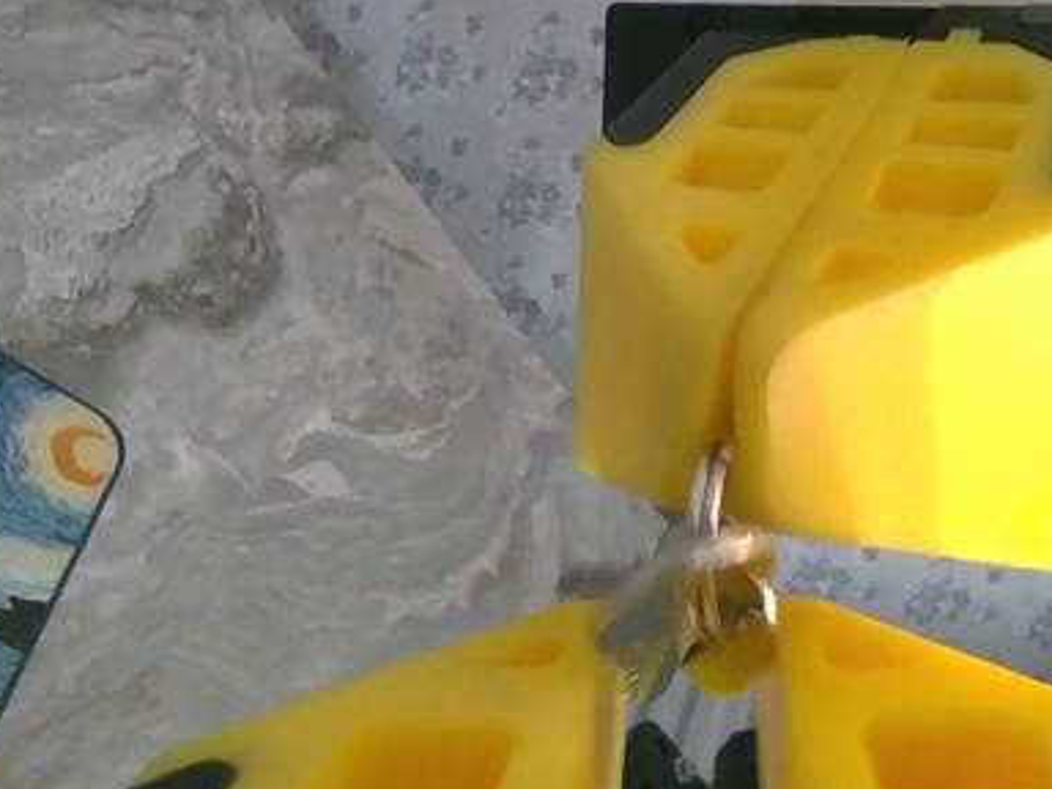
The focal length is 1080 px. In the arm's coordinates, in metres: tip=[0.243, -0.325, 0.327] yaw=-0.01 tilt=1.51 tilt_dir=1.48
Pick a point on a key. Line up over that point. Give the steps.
Key: at (708, 541)
Going straight down, the gripper lands at: (688, 658)
Error right in the picture ≈ -0.015 m
Error up in the picture ≈ -0.006 m, after correcting for the viewing angle (in raw pixels, the point is above the landing spot)
Picture right, in the arm's axes = (cos(yaw), sin(yaw)) = (cos(-0.01), sin(-0.01)) = (1.000, -0.010)
Picture up, in the arm's axes = (-sin(yaw), cos(yaw)) = (0.010, 1.000)
Move = error right × picture right + error up × picture up = -0.015 × (1.000, -0.010) + (-0.006) × (0.010, 1.000) = (-0.015, -0.006) m
Goal = tip + move = (0.243, -0.325) + (-0.015, -0.006) = (0.228, -0.331) m
Distance to move = √((-0.015)² + (-0.006)²) = 0.016 m
Lined up already (within 0.02 m)? 0.016 < 0.02, so yes
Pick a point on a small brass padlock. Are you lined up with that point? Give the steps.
Small brass padlock: at (735, 658)
Going straight down, the gripper lands at: (688, 658)
Error right in the picture ≈ -0.007 m, after correcting for the viewing angle (in raw pixels, the point is right of the landing spot)
Error up in the picture ≈ -0.009 m
Picture right, in the arm's axes = (cos(yaw), sin(yaw)) = (cos(-0.01), sin(-0.01)) = (1.000, -0.010)
Picture up, in the arm's axes = (-sin(yaw), cos(yaw)) = (0.010, 1.000)
Move = error right × picture right + error up × picture up = -0.007 × (1.000, -0.010) + (-0.009) × (0.010, 1.000) = (-0.007, -0.009) m
Goal = tip + move = (0.243, -0.325) + (-0.007, -0.009) = (0.236, -0.334) m
Distance to move = √((-0.007)² + (-0.009)²) = 0.011 m
Lined up (within 0.02 m)? 0.011 < 0.02, so yes
